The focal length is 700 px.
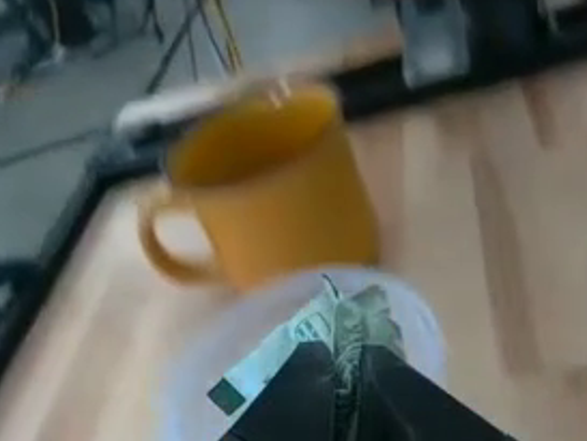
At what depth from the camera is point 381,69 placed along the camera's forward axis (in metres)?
0.574

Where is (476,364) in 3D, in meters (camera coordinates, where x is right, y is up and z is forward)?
(0.086, -0.068, 0.326)

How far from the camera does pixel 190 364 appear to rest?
27.1 centimetres

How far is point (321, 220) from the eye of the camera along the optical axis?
14.84 inches

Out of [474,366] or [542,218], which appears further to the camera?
[542,218]

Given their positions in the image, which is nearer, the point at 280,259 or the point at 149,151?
the point at 280,259

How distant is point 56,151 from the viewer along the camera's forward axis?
326.7cm

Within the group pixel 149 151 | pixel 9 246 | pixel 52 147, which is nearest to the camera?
pixel 149 151

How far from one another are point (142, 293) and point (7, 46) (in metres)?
4.073

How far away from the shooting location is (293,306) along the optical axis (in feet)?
0.936

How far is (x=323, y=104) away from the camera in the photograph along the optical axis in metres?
0.404

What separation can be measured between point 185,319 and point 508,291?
194 mm

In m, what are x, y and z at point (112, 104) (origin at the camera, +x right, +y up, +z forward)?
(-0.902, 0.576, 3.487)

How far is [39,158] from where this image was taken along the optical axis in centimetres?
327.5

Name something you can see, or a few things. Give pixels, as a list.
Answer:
- clear cup (201, 407)

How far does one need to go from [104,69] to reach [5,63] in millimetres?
675

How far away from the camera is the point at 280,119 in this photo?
43.3 centimetres

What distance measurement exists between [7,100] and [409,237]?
13.688 ft
